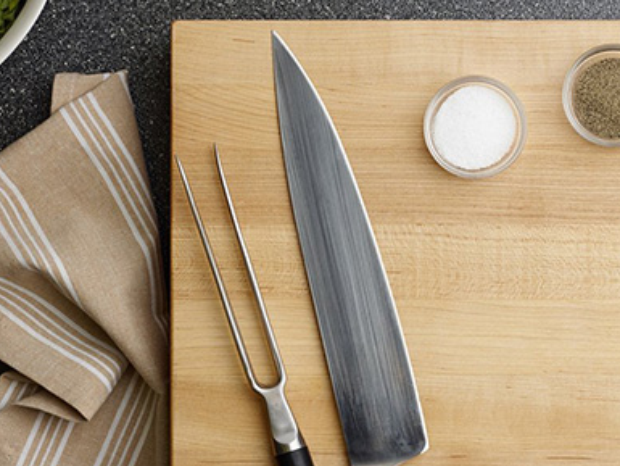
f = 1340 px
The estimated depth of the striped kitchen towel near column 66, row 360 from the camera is 33 inches.
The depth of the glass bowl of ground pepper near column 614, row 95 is 31 inches.
